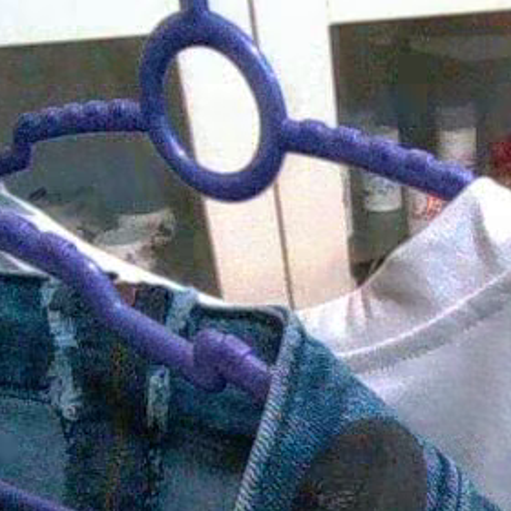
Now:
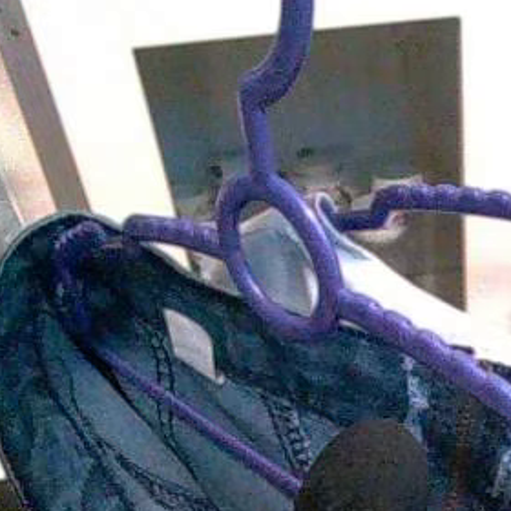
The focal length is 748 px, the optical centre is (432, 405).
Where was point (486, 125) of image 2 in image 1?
[216, 147]
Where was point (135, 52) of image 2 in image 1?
out of view
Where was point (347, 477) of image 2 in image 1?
on the gripper
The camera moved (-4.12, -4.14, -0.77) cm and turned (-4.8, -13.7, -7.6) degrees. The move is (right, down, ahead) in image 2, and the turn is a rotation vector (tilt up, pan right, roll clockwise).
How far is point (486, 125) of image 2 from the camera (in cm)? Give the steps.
In image 1: (216, 147)
Lens distortion: small
Corrected for the turn = (216, 147) rotated by (4.8, 13.7, 7.6) degrees = (436, 70)
Parallax in y = 70 − 125 = -55 px
Pixels from centre = 70 − 405 = -335 px
Depth = (focal length × move down − pixels from centre × move ahead) / parallax = (748 × (-4.14) − (-335) × (-0.77)) / (-55) = (-3096.72 − 257.95) / (-55) = -3354.67 / (-55) = 61.0 cm
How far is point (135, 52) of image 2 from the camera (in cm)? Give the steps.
In image 1: out of view, so can't triangulate
Depth by eye ≈ 51.7 cm
